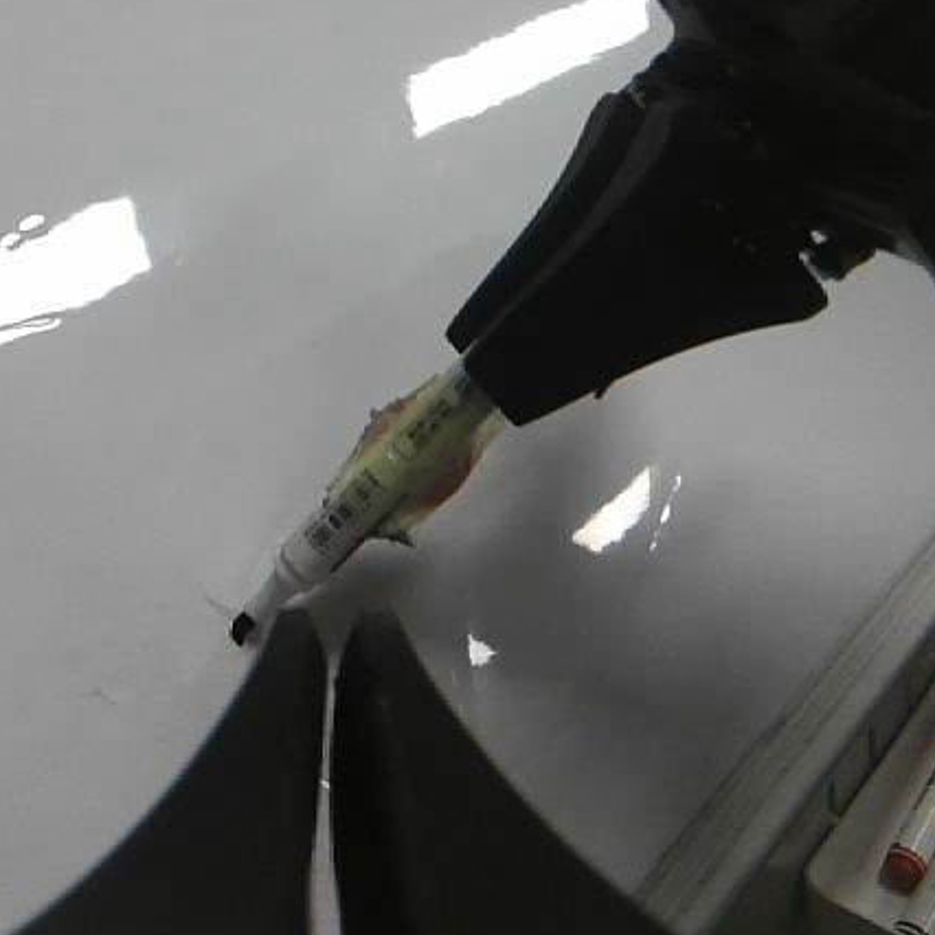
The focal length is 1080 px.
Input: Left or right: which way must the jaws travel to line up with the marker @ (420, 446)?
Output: right
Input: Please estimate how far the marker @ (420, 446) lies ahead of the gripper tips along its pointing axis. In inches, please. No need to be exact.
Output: about 5 in
